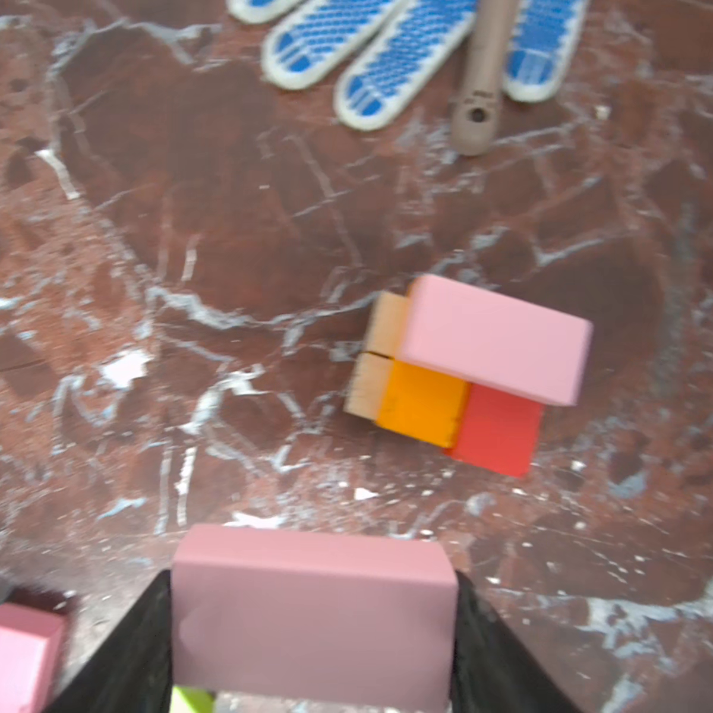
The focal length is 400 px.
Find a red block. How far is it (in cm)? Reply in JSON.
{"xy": [499, 429], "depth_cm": 15.4}
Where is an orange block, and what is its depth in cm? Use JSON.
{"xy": [423, 399], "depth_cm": 15.4}
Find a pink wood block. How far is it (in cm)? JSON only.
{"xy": [16, 644], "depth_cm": 15.9}
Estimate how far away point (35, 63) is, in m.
0.189
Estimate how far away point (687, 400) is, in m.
0.186
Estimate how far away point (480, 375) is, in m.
0.139
